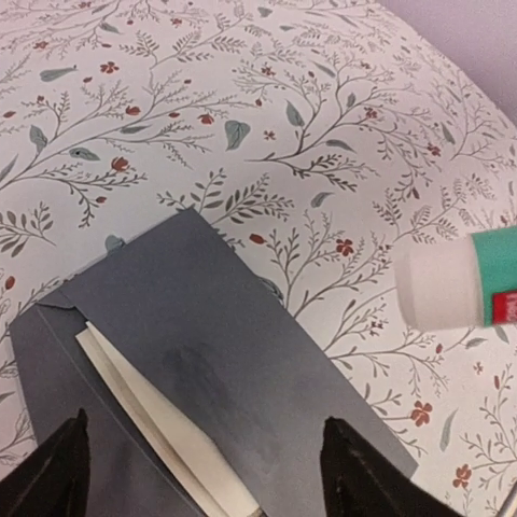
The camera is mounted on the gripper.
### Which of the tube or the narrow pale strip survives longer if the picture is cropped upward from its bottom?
The tube.

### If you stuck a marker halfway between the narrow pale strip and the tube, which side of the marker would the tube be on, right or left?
Right.

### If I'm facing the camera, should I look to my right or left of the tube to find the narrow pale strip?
Right.

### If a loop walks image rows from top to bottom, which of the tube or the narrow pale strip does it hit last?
The narrow pale strip.

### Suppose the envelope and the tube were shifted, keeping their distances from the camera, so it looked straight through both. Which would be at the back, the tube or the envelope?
The envelope.

